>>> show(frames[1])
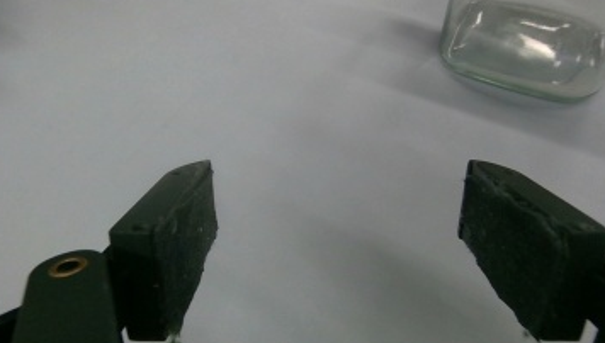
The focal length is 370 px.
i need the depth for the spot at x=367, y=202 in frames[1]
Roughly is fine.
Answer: The depth is 14 cm.
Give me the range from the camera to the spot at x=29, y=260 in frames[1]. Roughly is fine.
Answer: Somewhere near 15 cm.
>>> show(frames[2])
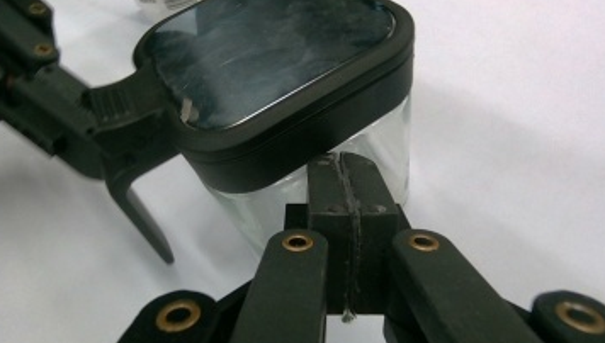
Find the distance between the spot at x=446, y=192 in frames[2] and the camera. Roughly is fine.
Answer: I'd estimate 16 cm.
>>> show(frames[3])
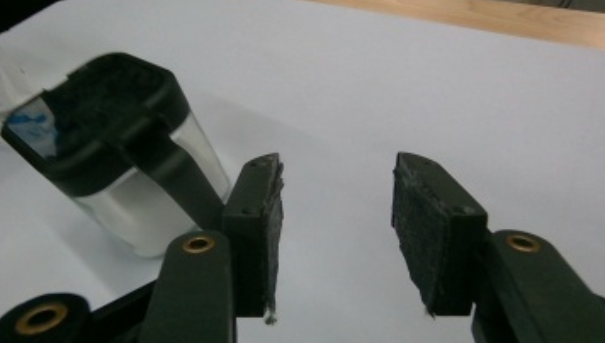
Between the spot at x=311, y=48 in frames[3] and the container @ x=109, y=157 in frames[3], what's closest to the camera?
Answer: That would be the container @ x=109, y=157 in frames[3].
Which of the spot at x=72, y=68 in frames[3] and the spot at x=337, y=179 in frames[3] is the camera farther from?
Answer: The farther one is the spot at x=72, y=68 in frames[3].
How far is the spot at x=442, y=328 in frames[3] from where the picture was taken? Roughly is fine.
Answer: 16 cm or so.
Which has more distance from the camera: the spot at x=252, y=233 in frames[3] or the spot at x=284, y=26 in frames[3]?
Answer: The spot at x=284, y=26 in frames[3] sits farther back.
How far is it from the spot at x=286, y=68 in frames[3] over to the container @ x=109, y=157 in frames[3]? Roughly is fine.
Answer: It's about 19 cm.
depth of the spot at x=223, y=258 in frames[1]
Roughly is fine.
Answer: That's 14 cm.
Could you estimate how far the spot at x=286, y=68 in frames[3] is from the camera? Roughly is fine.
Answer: I'd say 32 cm.
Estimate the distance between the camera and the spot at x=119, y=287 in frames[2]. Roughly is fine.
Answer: Roughly 17 cm from the viewpoint.
